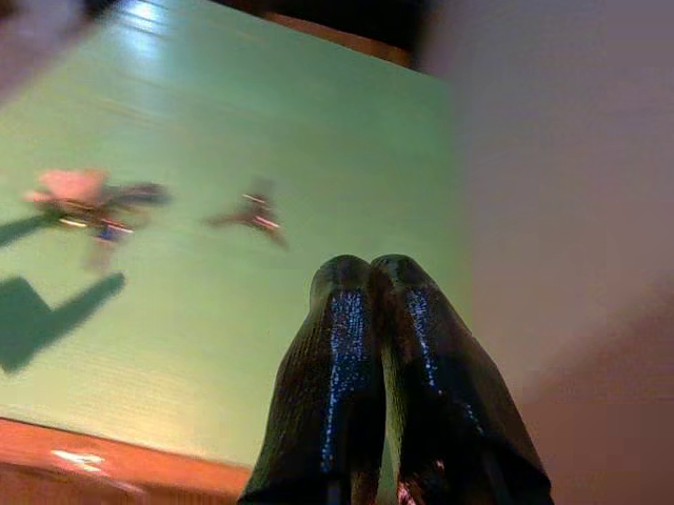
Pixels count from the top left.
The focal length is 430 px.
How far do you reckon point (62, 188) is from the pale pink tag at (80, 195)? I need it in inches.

0.5 in.

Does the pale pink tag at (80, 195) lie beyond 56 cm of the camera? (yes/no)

No.

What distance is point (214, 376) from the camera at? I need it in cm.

26.8 cm.

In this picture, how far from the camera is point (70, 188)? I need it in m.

0.318 m.

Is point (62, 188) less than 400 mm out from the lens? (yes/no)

Yes.

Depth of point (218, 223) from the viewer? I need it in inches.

13.6 in.

